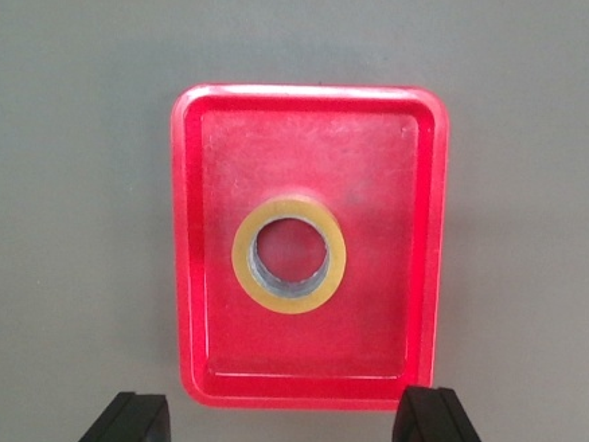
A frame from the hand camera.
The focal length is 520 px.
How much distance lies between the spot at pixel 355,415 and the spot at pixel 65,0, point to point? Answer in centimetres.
The Euclidean distance from the spot at pixel 355,415 to the spot at pixel 65,0 measures 52.5cm.

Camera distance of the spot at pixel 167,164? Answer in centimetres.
From the lens, the spot at pixel 167,164 is about 54.1cm away.

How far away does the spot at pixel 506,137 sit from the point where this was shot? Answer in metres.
The camera sees the spot at pixel 506,137 at a depth of 0.515m.

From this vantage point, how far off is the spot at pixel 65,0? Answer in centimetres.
Along the camera's viewing axis, the spot at pixel 65,0 is 51.9cm out.

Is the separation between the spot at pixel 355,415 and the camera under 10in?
Nope.

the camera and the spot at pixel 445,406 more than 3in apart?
Yep.

